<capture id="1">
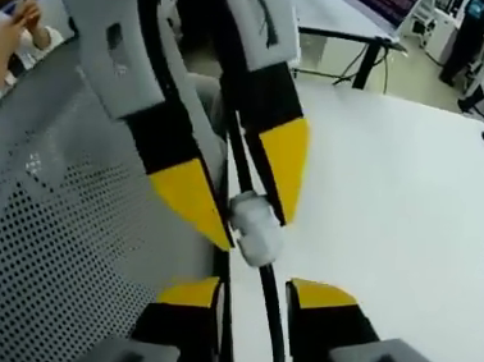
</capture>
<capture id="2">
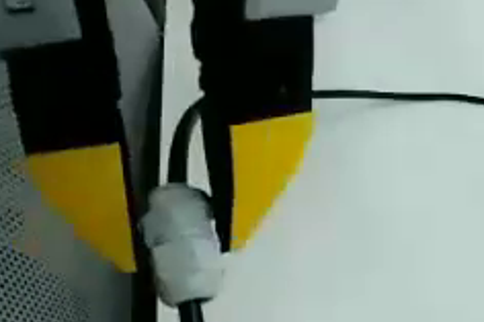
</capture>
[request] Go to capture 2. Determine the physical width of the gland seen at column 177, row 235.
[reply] Something like 1.6 centimetres.
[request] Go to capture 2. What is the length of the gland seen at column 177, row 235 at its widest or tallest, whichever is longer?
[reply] I'd guess 2.8 centimetres.
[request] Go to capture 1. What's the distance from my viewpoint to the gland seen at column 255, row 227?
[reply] Roughly 10.1 centimetres.
